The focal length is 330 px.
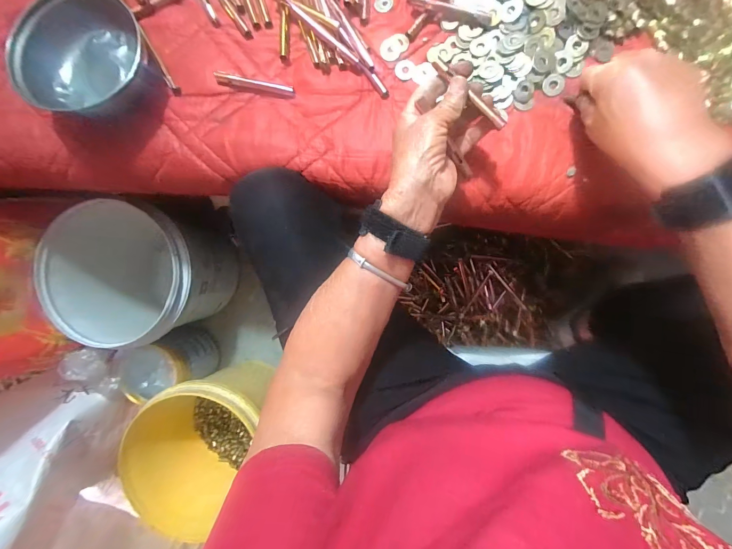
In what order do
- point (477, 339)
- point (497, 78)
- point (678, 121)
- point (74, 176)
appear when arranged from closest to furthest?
1. point (678, 121)
2. point (497, 78)
3. point (74, 176)
4. point (477, 339)

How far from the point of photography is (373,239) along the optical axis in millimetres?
292

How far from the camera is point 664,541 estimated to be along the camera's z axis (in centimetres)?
19.7

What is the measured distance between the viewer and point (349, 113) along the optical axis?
0.374 meters

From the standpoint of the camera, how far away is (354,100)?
0.376m

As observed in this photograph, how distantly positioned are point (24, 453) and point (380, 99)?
0.914 meters

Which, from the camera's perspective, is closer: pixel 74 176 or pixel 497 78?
pixel 497 78

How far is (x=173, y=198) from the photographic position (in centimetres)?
55.5

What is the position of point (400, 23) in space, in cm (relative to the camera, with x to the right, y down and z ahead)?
(3.8, -28.0, 36.9)

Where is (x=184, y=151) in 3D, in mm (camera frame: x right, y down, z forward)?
(-212, -144, 387)

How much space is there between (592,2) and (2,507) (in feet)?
3.857

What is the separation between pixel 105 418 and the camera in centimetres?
74.2

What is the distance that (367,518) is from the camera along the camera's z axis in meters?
0.217

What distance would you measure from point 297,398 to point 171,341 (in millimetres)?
547

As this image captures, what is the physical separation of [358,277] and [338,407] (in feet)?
0.398

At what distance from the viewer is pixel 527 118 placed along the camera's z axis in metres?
0.358

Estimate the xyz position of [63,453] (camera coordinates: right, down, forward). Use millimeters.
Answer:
(-616, 366, 674)

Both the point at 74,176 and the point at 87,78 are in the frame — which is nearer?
the point at 87,78

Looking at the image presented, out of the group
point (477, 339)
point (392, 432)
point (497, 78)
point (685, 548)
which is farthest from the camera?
point (477, 339)

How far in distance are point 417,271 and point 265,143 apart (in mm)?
388

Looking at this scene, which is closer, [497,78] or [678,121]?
[678,121]

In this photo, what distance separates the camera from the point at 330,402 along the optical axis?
0.950 feet

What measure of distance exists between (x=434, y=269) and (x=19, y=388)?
1001 mm
